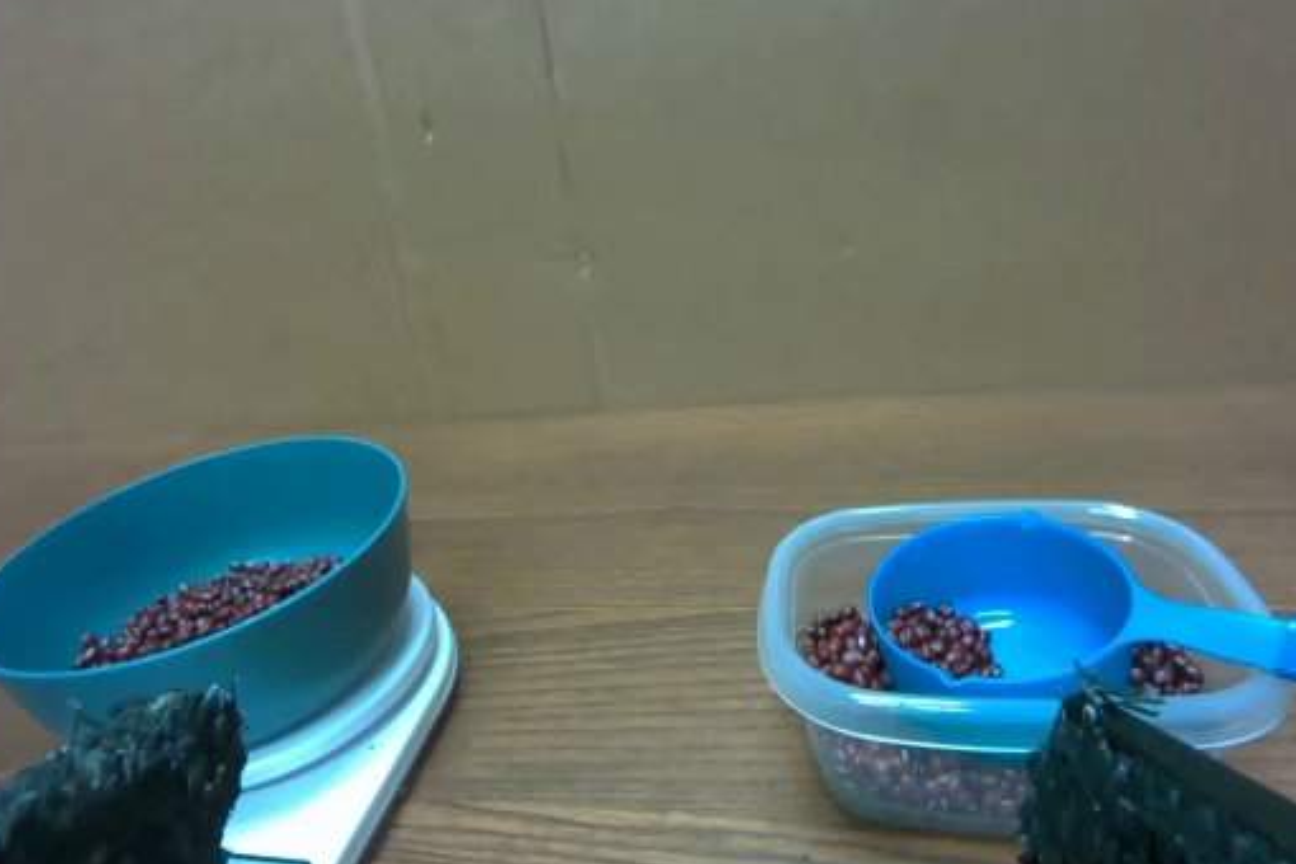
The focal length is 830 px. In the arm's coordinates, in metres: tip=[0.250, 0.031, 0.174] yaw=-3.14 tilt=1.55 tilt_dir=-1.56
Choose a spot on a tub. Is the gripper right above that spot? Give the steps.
Tub: pixel (1025, 712)
Going straight down, the gripper lands: below the picture
Offset right in the picture ≈ 0.093 m
Offset up in the picture ≈ 0.107 m
Picture right, in the arm's axes = (cos(yaw), sin(yaw)) = (cos(-3.14), sin(-3.14)) = (-1.000, -0.002)
Picture up, in the arm's axes = (-sin(yaw), cos(yaw)) = (0.002, -1.000)
Move = offset right × picture right + offset up × picture up = 0.093 × (-1.000, -0.002) + 0.107 × (0.002, -1.000) = (-0.093, -0.107) m
Goal = tip + move = (0.250, 0.031) + (-0.093, -0.107) = (0.157, -0.076) m
Length of the move = √((-0.093)² + (-0.107)²) = 0.142 m
Lined up (within 0.02 m)? 0.142 ≥ 0.02, so no
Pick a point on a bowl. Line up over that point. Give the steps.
Bowl: pixel (199, 550)
Going straight down, the gripper lands: below the picture
Offset right in the picture ≈ -0.241 m
Offset up in the picture ≈ 0.264 m
Picture right, in the arm's axes = (cos(yaw), sin(yaw)) = (cos(-3.14), sin(-3.14)) = (-1.000, -0.002)
Picture up, in the arm's axes = (-sin(yaw), cos(yaw)) = (0.002, -1.000)
Move = offset right × picture right + offset up × picture up = -0.241 × (-1.000, -0.002) + 0.264 × (0.002, -1.000) = (0.242, -0.264) m
Goal = tip + move = (0.250, 0.031) + (0.242, -0.264) = (0.492, -0.233) m
Length of the move = √(0.242² + (-0.264)²) = 0.358 m
Lined up to begin with (within 0.02 m)? 0.358 ≥ 0.02, so no
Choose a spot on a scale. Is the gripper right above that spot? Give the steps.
Scale: pixel (392, 715)
Going straight down, the gripper lands: below the picture
Offset right in the picture ≈ -0.129 m
Offset up in the picture ≈ 0.183 m
Picture right, in the arm's axes = (cos(yaw), sin(yaw)) = (cos(-3.14), sin(-3.14)) = (-1.000, -0.002)
Picture up, in the arm's axes = (-sin(yaw), cos(yaw)) = (0.002, -1.000)
Move = offset right × picture right + offset up × picture up = -0.129 × (-1.000, -0.002) + 0.183 × (0.002, -1.000) = (0.129, -0.183) m
Goal = tip + move = (0.250, 0.031) + (0.129, -0.183) = (0.379, -0.152) m
Length of the move = √(0.129² + (-0.183)²) = 0.224 m
Lined up (within 0.02 m)? 0.224 ≥ 0.02, so no
